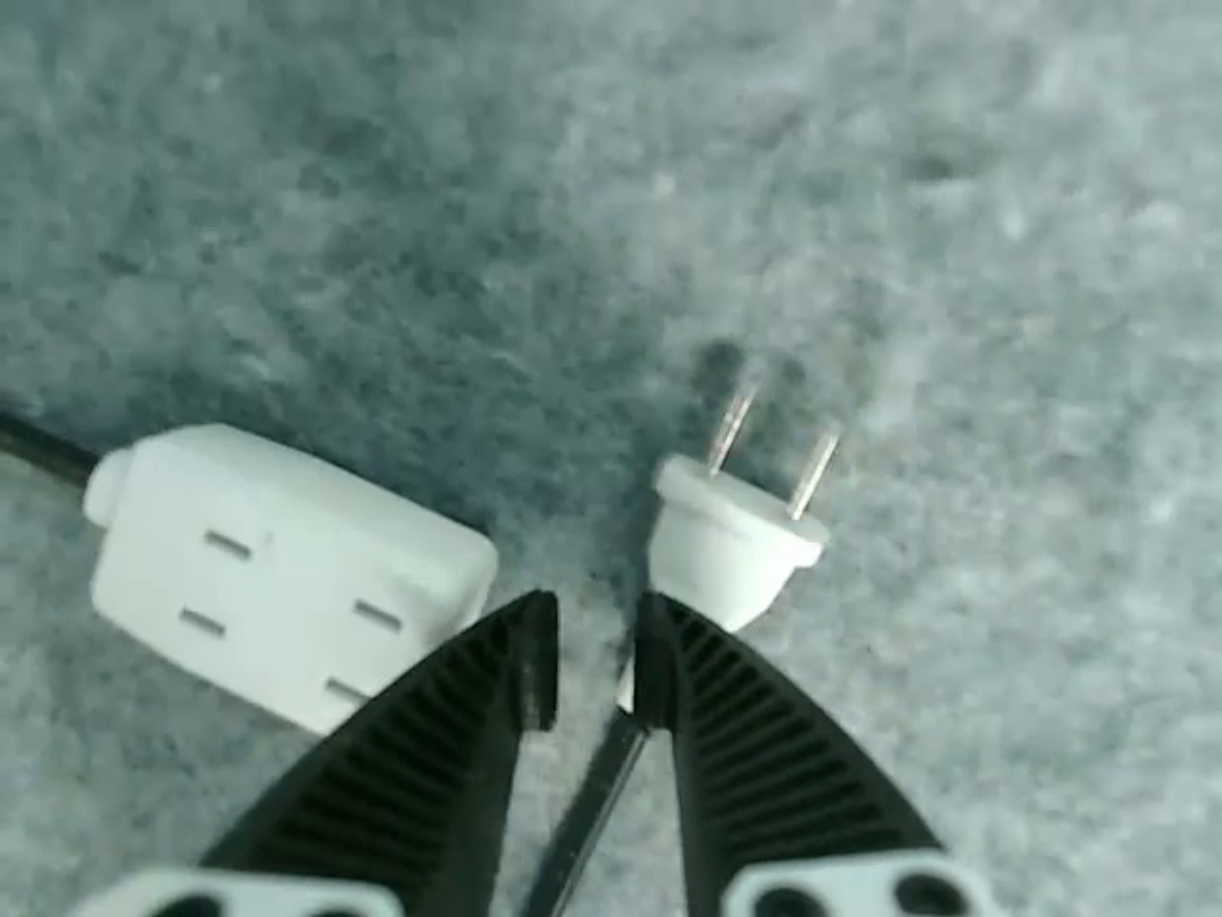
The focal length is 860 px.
Question: If you widened the canvas to add room next to the white outlet block near column 289, row 572 on the side away from the white two-prong plug, which edge would you extend, left or right?
a: left
b: right
Answer: a

Question: If I drag the white two-prong plug straight away from the white outlet block near column 289, row 572, which way does it move in the image, right or left?
a: left
b: right
Answer: b

